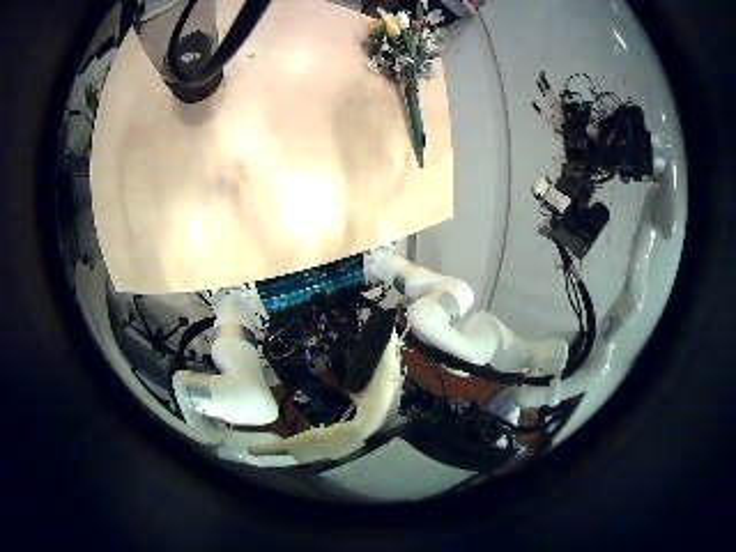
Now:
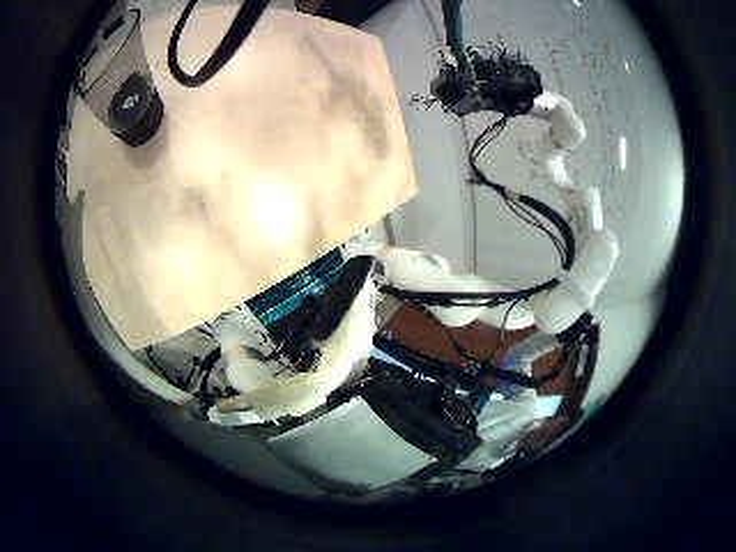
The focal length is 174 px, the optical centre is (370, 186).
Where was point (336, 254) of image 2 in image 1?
[359, 259]
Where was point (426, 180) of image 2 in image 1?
[461, 207]
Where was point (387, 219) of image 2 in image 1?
[415, 234]
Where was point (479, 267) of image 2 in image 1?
[495, 303]
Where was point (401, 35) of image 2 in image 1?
[459, 53]
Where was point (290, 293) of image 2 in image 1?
[301, 286]
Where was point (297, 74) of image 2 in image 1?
[357, 75]
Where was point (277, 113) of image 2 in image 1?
[331, 109]
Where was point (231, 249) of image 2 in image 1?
[255, 229]
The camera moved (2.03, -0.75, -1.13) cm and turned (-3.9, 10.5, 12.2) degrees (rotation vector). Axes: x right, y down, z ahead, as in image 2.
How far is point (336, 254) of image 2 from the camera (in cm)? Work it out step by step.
In image 1: (359, 259)
Lens distortion: small
Without the rotation = (359, 259) rotated by (3.9, -10.5, -12.2) degrees = (342, 251)
Parallax in x = 342 - 336 = 6 px, too small to triangulate
Depth by eye ~ 53.4 cm
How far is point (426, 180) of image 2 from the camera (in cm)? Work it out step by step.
In image 1: (461, 207)
Lens distortion: small
Without the rotation = (461, 207) rotated by (3.9, -10.5, -12.2) degrees = (425, 179)
Parallax in x = 425 - 426 = -1 px, too small to triangulate
Depth by eye ~ 123.2 cm
